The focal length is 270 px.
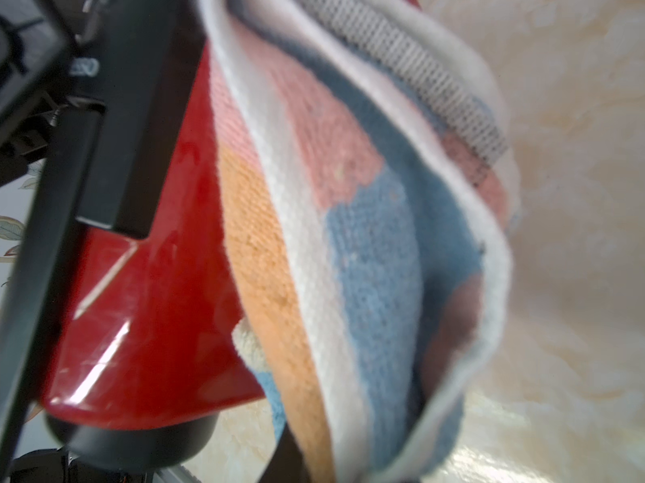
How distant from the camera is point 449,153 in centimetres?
5.6

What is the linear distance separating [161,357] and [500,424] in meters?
0.194

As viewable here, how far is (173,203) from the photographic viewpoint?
0.271 ft

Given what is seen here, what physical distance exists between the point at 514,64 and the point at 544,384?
0.204 m

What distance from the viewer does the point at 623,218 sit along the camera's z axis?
14.4cm

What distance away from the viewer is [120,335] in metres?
0.082

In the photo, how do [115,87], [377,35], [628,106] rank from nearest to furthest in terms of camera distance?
[377,35] → [115,87] → [628,106]

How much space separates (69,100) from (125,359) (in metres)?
0.072

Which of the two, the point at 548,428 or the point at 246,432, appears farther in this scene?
the point at 246,432

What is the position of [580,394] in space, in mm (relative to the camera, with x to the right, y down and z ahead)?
(144, 79, 147)

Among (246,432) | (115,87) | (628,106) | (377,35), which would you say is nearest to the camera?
(377,35)

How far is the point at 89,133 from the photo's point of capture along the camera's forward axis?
0.254 ft

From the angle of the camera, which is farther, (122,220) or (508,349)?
(508,349)

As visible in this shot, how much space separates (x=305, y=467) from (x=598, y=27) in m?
0.270

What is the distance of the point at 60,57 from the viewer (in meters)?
0.076

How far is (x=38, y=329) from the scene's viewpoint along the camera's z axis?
80 millimetres

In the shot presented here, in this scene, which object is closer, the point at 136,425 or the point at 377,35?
the point at 377,35

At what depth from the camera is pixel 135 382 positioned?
0.083 meters

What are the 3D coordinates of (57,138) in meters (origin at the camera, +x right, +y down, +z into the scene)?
(-0.076, -0.028, 0.080)

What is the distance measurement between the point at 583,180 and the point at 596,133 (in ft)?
0.093

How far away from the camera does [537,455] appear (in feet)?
0.510

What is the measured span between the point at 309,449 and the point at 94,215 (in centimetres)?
8.1

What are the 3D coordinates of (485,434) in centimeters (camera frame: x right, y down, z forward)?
(10.4, 11.4, 17.1)
